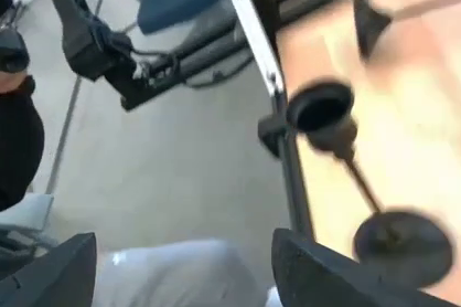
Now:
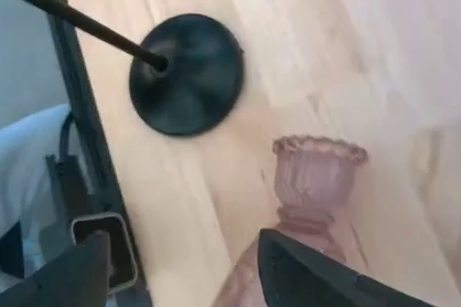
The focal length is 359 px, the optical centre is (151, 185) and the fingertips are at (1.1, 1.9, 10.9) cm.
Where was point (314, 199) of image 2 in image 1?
out of view
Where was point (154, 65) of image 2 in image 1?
[393, 236]
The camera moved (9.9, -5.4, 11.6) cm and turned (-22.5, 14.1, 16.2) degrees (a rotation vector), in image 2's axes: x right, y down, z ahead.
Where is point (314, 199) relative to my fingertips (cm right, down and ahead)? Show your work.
Same point in image 1: out of view, so can't triangulate
Estimated depth ≈ 14.7 cm
Right of the camera = (x − centre x) × depth / focal length = (314 − 151) × 14.7 / 359 = 6.7 cm
Down from the camera = (y − centre y) × depth / focal length = (199 − 185) × 14.7 / 359 = 0.6 cm
Offset = (right, down, depth) − fingertips = (6.7, 0.6, 14.7) − (1.1, 1.9, 10.9) = (5.6, -1.3, 3.8) cm
Between the fingers? no
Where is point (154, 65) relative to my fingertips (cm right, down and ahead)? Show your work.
Same point in image 1: (393, 236)
Lens distortion: small
With the camera's turn undone = (393, 236) rotated by (22.5, -14.1, -16.2) degrees = (275, 42)
Disparity in x = 275 − 154 = 121 px
Pixels from centre = 275 − 151 = 124 px
Depth = (focal length × move right − pixels from centre × move ahead) / disparity = (359 × 9.9 − 124 × 11.6) / 121 = (3554.1 − 1438.4) / 121 = 2115.7 / 121 = 17.5 cm
Right of the camera = (x − centre x) × depth / focal length = (154 − 151) × 17.5 / 359 = 0.1 cm
Down from the camera = (y − centre y) × depth / focal length = (65 − 185) × 17.5 / 359 = -5.8 cm
Offset = (right, down, depth) − fingertips = (0.1, -5.8, 17.5) − (1.1, 1.9, 10.9) = (-1.0, -7.7, 6.6) cm
Between the fingers? no
